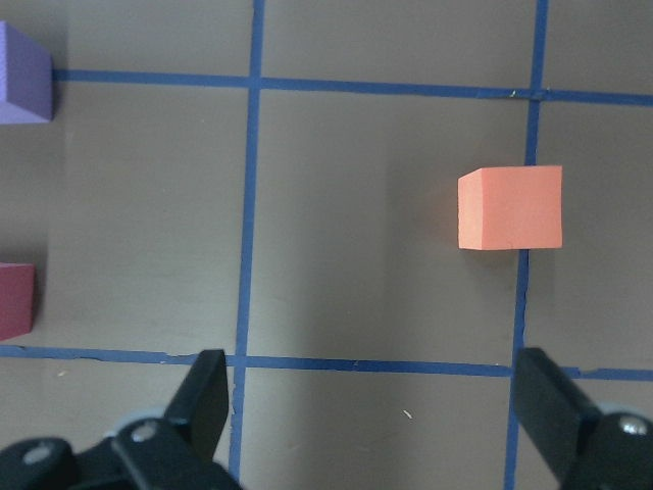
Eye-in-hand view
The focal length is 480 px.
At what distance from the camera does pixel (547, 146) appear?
The range from the camera to pixel (547, 146) is 41.1 cm.

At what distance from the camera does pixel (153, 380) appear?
The range from the camera to pixel (153, 380) is 41.1 cm.

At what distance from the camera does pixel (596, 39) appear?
The range from the camera to pixel (596, 39) is 41.0 cm.

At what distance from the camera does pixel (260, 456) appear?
The range from the camera to pixel (260, 456) is 41.3 cm.

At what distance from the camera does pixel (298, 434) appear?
The range from the camera to pixel (298, 434) is 41.3 cm.

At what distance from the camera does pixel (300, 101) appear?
The range from the camera to pixel (300, 101) is 40.8 cm.

